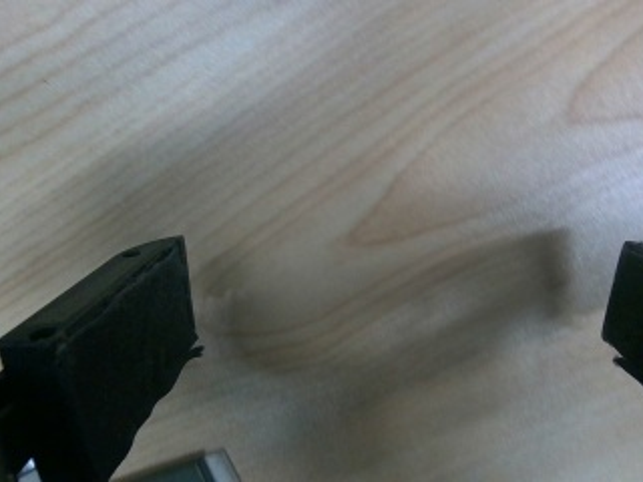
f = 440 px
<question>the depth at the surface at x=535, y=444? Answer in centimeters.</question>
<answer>It's 11.1 centimeters away.</answer>
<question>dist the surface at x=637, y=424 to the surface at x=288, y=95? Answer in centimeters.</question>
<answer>That's roughly 12.3 centimeters.</answer>
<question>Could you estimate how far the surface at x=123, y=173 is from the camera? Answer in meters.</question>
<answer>Maybe 0.110 meters.</answer>
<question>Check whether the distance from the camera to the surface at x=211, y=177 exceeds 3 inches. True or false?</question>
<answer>true</answer>
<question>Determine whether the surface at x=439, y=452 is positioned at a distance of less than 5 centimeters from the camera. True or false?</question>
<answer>false</answer>
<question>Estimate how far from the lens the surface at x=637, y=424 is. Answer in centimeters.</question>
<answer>That's 10.7 centimeters.</answer>
